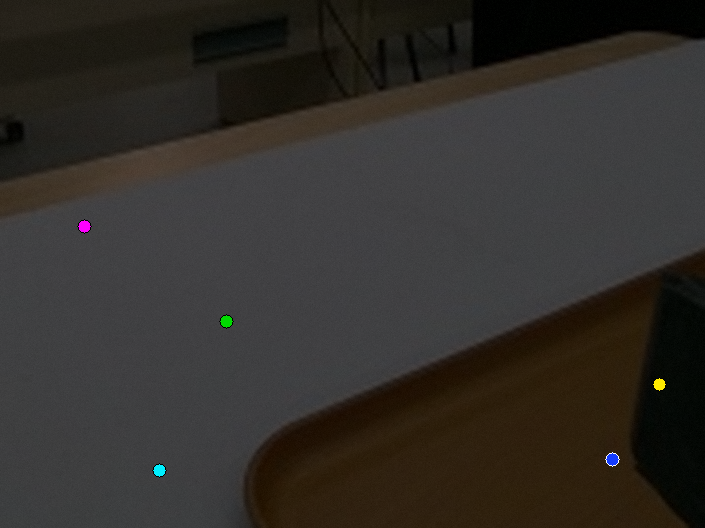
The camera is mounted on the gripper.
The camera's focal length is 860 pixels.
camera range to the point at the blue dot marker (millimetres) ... 271
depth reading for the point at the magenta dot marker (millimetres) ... 400
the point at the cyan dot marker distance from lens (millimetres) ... 256
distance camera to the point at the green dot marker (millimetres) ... 333
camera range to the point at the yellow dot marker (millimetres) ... 105
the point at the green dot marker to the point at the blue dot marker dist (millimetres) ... 143
